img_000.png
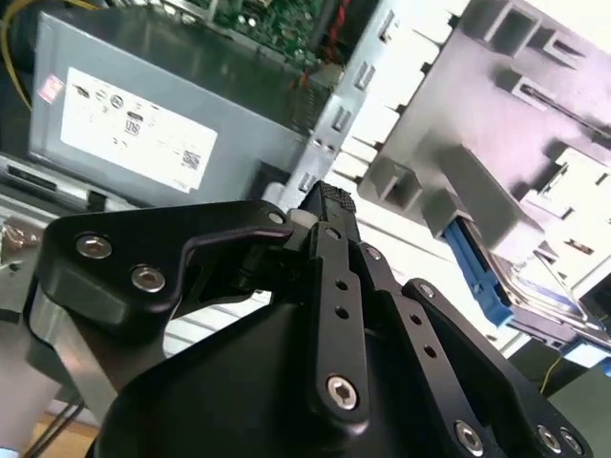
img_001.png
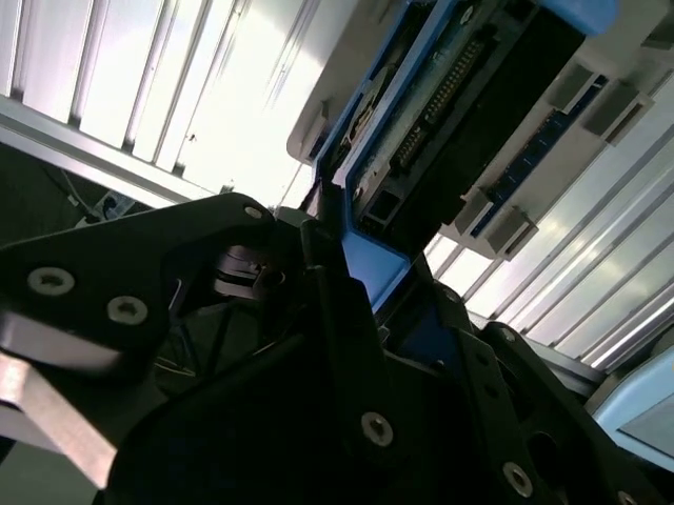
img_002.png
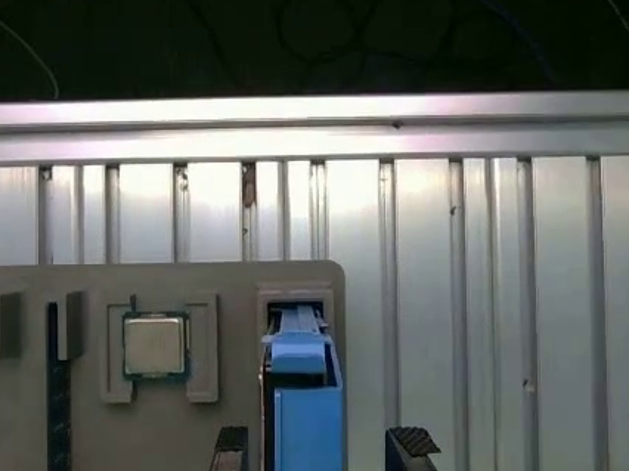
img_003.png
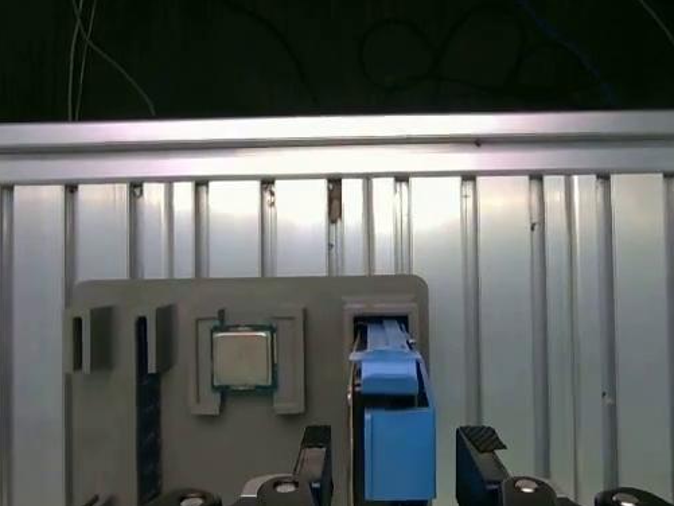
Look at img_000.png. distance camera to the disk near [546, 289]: 30 centimetres
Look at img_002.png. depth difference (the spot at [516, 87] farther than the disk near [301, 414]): 101 centimetres
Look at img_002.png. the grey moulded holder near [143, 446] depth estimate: 32 centimetres
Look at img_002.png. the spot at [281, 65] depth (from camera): 117 centimetres
